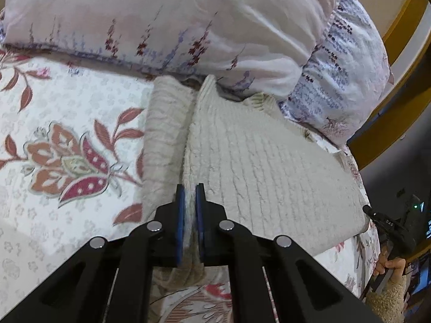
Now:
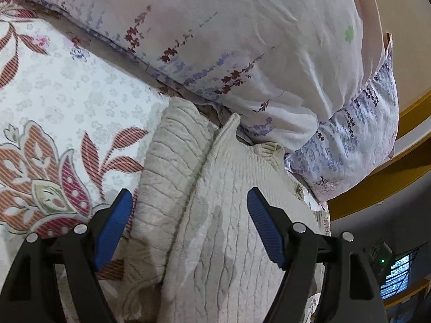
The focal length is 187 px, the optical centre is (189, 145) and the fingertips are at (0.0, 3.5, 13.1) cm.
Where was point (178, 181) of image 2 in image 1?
[172, 132]
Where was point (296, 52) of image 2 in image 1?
[237, 8]
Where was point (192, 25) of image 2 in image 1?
[148, 21]
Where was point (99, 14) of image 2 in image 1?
[81, 38]
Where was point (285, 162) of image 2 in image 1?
[283, 111]
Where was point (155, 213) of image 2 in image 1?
[157, 157]
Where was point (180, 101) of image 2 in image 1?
[160, 78]
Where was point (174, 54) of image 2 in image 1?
[145, 47]
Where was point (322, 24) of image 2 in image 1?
out of view
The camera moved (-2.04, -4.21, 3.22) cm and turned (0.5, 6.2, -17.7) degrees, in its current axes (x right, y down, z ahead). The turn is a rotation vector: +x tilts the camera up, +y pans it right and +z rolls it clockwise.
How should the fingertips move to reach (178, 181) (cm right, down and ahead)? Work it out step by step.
Match in image 1: (172, 132)
Lens distortion: small
Corrected for the turn = (172, 132) rotated by (-0.5, -6.2, 17.7) degrees = (156, 126)
Parallax in y = 126 - 181 = -55 px
Pixels from centre = 126 - 145 = -19 px
Depth = (focal length * move down - pixels from centre * move ahead) / parallax = (187 * (-4.21) - (-19) * 3.22) / (-55) = (-787.27 - (-61.18)) / (-55) = -726.09 / (-55) = 13.2 cm
Right of the camera = (x - centre x) * depth / focal length = (178 - 189) * 13.2 / 187 = -0.8 cm
Down from the camera = (y - centre y) * depth / focal length = (181 - 145) * 13.2 / 187 = 2.5 cm
Offset = (right, down, depth) - fingertips = (-0.8, 2.5, 13.2) - (0.0, 3.5, 13.1) = (-0.8, -1.0, 0.1) cm
Between the fingers? yes
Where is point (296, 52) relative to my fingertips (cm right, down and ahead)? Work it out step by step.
Match in image 1: (237, 8)
Lens distortion: significant, but it mostly cancels in the depth
Corrected for the turn = (237, 8) rotated by (-0.5, -6.2, 17.7) degrees = (253, 32)
Parallax in x = 253 - 296 = -43 px
Pixels from centre = 253 - 189 = 64 px
Depth = (focal length * move right - pixels from centre * move ahead) / parallax = (187 * (-2.04) - 64 * 3.22) / (-43) = (-381.48 - 206.08) / (-43) = -587.56 / (-43) = 13.7 cm
Right of the camera ≈ 9.9 cm
Down from the camera ≈ -8.7 cm
Offset = (right, down, depth) - fingertips = (9.9, -8.7, 13.7) - (0.0, 3.5, 13.1) = (9.9, -12.2, 0.6) cm
Between the fingers? no
